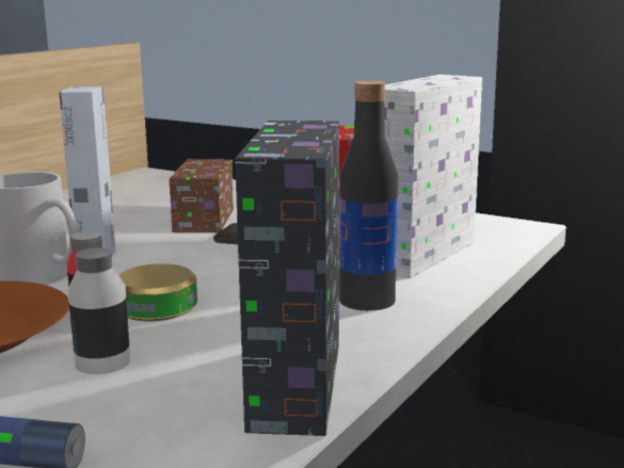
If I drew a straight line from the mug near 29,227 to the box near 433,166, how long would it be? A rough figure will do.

46 centimeters

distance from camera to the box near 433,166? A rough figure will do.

96 centimeters

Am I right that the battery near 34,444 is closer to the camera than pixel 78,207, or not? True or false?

True

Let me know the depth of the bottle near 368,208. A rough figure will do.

84 centimeters

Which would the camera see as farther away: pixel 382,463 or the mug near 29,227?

Pixel 382,463

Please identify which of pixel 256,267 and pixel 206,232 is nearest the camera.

Pixel 256,267

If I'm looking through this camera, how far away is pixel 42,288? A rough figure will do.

88 centimeters

